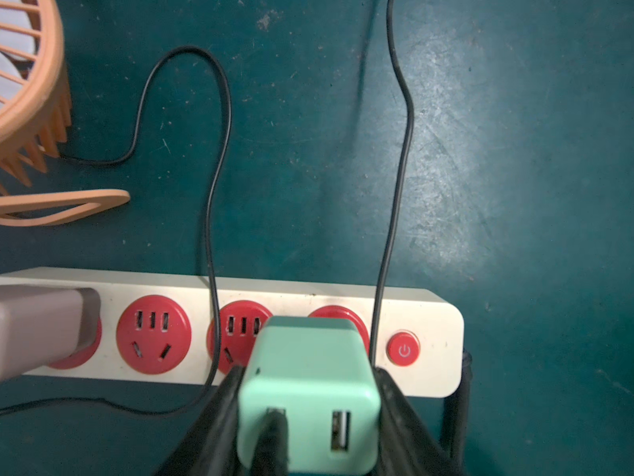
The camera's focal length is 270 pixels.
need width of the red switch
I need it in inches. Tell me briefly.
roughly 0.7 inches
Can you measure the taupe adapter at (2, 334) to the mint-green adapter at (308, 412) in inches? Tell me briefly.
I'd say 4.1 inches.
